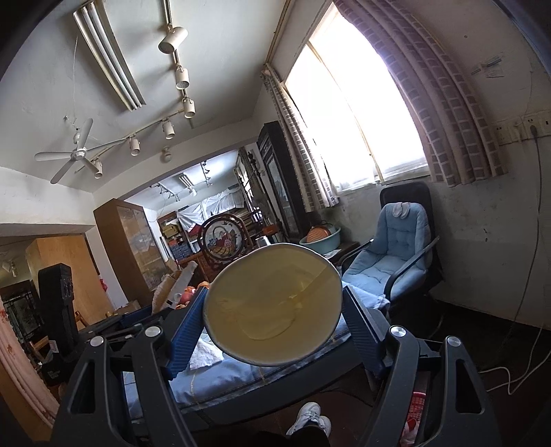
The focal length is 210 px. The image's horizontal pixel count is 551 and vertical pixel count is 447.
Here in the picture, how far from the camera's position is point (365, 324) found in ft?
0.272

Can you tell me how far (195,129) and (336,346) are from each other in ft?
9.228

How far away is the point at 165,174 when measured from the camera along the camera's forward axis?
253.8cm

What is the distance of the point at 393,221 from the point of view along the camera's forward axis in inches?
41.88

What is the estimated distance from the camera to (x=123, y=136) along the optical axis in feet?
5.263

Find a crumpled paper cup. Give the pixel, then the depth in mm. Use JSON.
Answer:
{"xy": [271, 304], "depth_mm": 118}

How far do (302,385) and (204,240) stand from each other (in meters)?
0.844

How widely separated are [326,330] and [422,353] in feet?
0.167

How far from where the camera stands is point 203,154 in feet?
8.617

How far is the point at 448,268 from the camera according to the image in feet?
2.888

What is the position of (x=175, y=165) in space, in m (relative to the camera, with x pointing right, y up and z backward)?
(-1.382, 0.945, -2.543)

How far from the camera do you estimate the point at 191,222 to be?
4.409 m

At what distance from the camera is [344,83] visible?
102.5 centimetres

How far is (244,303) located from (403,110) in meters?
1.131

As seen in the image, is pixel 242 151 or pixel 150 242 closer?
pixel 150 242

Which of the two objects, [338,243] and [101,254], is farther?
[101,254]

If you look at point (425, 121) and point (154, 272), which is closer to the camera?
point (425, 121)

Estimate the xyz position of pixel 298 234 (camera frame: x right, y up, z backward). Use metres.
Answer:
(0.238, 0.006, -2.317)
